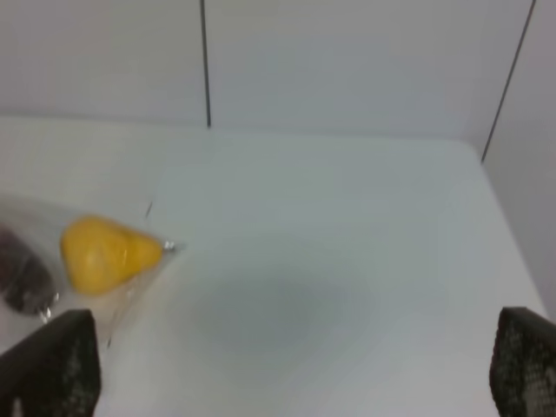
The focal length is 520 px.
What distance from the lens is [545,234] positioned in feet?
2.634

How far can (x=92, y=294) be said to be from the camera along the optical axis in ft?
1.688

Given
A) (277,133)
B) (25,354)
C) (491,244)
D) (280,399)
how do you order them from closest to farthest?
(25,354) → (280,399) → (491,244) → (277,133)

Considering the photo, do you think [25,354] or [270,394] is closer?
[25,354]

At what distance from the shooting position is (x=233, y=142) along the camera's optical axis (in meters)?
0.735

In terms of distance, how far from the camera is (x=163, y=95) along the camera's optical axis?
0.743 metres

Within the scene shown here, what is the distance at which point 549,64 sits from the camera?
658 mm

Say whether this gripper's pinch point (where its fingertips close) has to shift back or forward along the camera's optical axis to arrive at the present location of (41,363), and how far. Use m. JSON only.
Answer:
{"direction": "back", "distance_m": 0.026}

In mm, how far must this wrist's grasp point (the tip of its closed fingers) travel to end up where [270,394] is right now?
343

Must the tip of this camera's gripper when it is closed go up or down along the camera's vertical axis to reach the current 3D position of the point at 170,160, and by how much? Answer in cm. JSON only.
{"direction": "up", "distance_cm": 10.0}

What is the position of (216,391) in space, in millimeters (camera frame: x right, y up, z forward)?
(-50, -151, 442)

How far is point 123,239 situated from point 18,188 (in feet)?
0.739

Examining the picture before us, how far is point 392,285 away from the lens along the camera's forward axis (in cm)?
53.4

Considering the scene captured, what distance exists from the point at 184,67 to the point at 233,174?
0.544 ft

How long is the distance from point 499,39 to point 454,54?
5.3cm

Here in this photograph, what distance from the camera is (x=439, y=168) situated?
69.4 centimetres

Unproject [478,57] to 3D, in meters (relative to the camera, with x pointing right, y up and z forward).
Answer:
(0.256, 0.195, 0.670)

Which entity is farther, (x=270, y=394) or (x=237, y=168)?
(x=237, y=168)

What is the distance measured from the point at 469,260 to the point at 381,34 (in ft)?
0.988

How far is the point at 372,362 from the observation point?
0.465 meters

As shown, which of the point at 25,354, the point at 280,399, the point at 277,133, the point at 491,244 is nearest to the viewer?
the point at 25,354

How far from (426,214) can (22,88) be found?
23.13 inches

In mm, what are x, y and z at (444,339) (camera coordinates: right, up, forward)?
(154, -117, 485)

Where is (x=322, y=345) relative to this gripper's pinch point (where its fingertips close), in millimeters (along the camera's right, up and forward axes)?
(38, -91, 358)

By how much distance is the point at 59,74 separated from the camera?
0.739 m

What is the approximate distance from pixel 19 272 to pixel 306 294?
0.289 m

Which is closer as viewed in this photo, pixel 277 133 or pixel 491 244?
pixel 491 244
